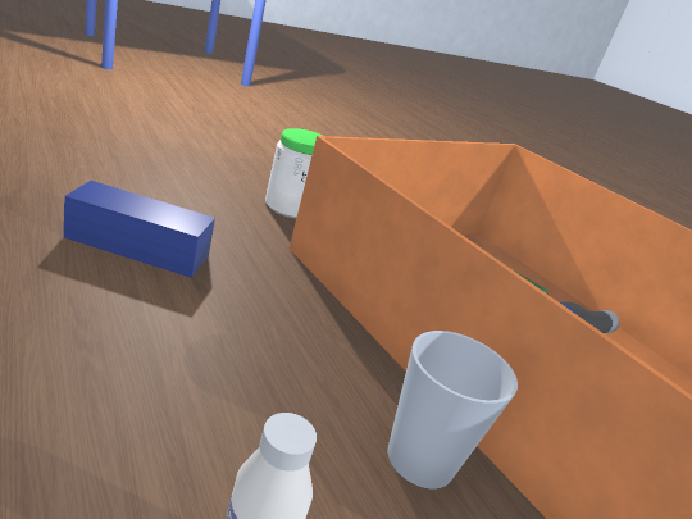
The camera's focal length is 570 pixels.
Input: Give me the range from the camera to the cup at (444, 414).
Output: It's roughly 0.455 m from the lens.
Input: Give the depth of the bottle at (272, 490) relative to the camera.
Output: Estimated at 0.316 m.
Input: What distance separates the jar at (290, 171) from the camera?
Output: Looks like 0.865 m.
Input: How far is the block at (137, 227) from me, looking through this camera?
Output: I'd say 0.662 m.
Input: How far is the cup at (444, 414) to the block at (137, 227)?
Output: Estimated: 0.416 m.
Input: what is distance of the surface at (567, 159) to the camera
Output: Maybe 1.755 m.
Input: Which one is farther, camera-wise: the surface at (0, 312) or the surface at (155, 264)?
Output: My answer is the surface at (155, 264).
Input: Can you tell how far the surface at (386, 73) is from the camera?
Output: Maybe 2.341 m.
